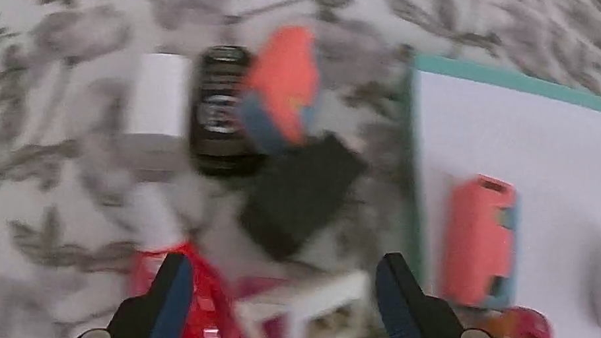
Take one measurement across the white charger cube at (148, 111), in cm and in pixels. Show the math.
Actual size ~ 2.8 cm
Endpoints: (125, 110), (188, 114)
Size in pixels = sqrt((188 - 125)**2 + (114 - 110)**2) = 63 px
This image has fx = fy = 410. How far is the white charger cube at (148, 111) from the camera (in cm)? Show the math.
Depth = focal length * actual size / size in pixels = 410 * 2.8 / 63 = 18.2 cm
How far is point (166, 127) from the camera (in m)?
0.163
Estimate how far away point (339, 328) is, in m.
0.165
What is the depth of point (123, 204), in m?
0.188
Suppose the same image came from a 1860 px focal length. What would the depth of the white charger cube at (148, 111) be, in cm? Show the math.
Depth = focal length * actual size / size in pixels = 1860 * 2.8 / 63 = 82.7 cm
